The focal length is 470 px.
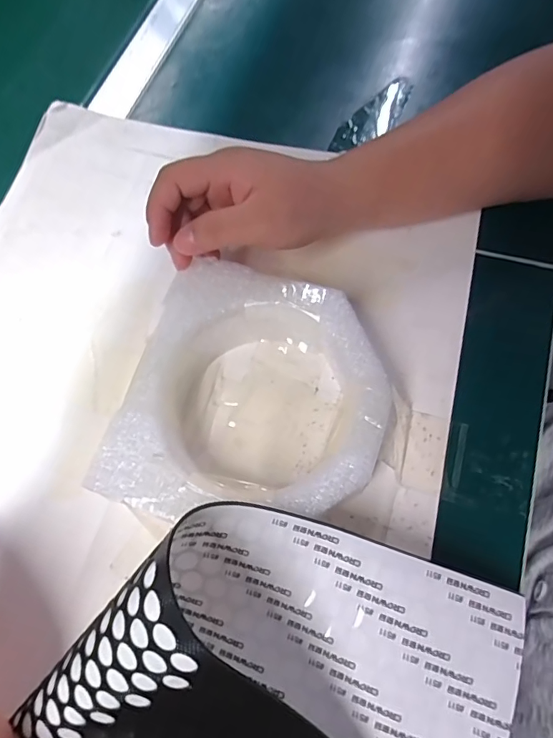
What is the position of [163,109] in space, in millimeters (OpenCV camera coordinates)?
(-93, -215, 390)

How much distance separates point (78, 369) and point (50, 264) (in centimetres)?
9.1

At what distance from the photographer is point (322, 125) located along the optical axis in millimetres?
367

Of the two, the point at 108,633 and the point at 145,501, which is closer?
the point at 108,633

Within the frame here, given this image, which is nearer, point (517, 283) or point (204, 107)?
point (517, 283)

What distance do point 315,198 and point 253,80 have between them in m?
0.20

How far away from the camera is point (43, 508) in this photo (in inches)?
10.69

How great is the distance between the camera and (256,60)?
1.307ft

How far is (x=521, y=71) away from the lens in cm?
27.9

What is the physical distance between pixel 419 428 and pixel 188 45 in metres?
0.39

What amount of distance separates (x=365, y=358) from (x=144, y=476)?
0.13m

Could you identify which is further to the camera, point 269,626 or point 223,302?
point 223,302

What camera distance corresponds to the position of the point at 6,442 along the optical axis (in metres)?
0.29

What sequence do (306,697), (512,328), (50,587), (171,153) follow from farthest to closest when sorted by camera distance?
(171,153), (512,328), (50,587), (306,697)

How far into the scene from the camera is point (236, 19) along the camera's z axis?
419mm

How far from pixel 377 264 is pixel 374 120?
136mm

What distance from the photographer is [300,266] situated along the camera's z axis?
0.32m

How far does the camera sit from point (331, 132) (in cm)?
36.5

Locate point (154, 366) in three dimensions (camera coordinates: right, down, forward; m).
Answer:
(-0.067, -0.001, 0.258)

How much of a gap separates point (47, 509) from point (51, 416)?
5.6cm

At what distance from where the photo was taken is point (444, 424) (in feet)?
0.89

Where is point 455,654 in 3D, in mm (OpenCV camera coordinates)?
(80, 128, 210)

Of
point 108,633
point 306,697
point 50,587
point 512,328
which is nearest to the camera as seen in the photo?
point 108,633
